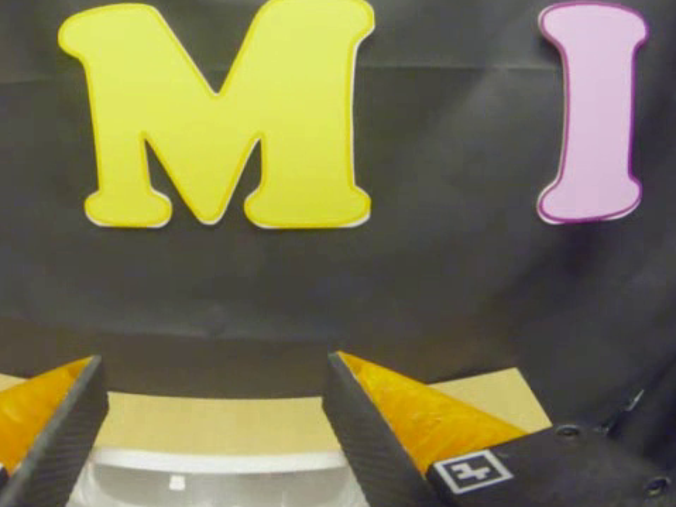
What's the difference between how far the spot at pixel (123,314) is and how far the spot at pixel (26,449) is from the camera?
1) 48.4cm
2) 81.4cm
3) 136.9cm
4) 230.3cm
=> 1
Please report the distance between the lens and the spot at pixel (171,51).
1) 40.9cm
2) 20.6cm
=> 1
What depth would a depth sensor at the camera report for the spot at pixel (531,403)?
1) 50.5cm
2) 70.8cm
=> 2
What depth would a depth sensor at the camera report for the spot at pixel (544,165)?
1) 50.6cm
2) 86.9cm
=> 1
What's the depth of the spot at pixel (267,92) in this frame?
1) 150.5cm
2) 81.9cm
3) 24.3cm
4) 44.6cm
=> 4
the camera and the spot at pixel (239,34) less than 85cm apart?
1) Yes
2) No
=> 1
